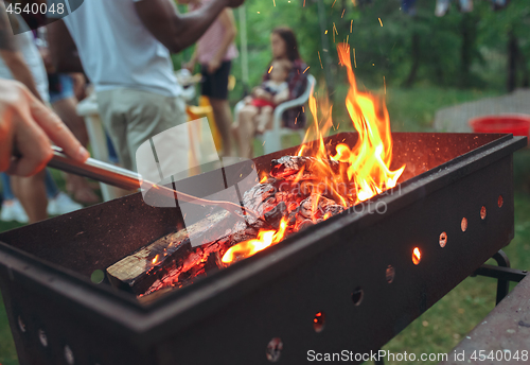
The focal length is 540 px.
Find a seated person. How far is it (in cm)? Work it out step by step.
Position in the image: (295, 89)
Edges: (246, 157), (294, 33)
Size in the image = √((294 - 246)² + (157 - 33)²) = 133 px
True size ≈ 105.0 cm
Distance from the camera = focal length · true size / size in the image = 540 · 105.0 / 133 = 426.3 cm
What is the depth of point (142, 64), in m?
1.96
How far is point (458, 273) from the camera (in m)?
1.36
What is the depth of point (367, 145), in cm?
165.1
